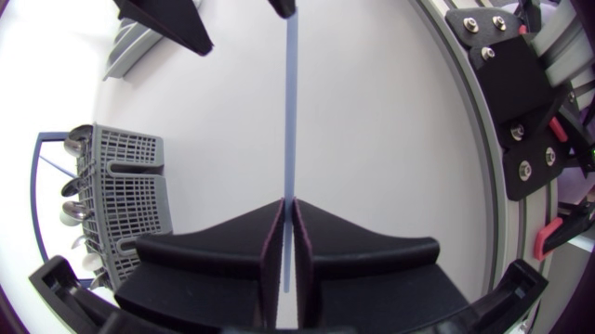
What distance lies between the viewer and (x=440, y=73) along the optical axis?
0.480 ft

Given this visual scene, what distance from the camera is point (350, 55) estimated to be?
0.597 ft

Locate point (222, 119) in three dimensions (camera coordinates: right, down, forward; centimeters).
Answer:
(-7.7, -3.8, 23.6)

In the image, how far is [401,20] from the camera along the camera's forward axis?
0.162 meters

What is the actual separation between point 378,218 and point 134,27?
58.4cm

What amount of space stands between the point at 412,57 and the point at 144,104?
1.388 feet

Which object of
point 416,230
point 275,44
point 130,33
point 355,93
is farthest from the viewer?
point 130,33

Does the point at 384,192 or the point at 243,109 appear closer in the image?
the point at 384,192

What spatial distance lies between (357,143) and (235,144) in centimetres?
12.7

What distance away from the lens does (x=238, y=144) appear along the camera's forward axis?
223 mm

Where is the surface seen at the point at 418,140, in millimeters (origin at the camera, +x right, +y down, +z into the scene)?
(110, -9, 153)

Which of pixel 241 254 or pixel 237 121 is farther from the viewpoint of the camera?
pixel 237 121

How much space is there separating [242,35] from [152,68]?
23.2 cm

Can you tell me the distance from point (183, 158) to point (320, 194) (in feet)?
0.616

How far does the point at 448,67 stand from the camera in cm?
14.2

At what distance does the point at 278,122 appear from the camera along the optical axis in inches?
8.11

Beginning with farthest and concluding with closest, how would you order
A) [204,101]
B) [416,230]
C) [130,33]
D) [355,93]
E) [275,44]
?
[130,33] > [204,101] > [275,44] > [355,93] > [416,230]

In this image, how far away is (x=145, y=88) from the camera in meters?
0.333

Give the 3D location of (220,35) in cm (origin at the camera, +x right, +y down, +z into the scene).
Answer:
(-9.6, -16.5, 25.6)

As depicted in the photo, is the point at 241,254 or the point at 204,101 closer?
the point at 241,254

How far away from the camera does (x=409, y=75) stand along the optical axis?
6.25 inches

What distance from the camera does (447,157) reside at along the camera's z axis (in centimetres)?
14.1

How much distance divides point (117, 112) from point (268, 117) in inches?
17.71
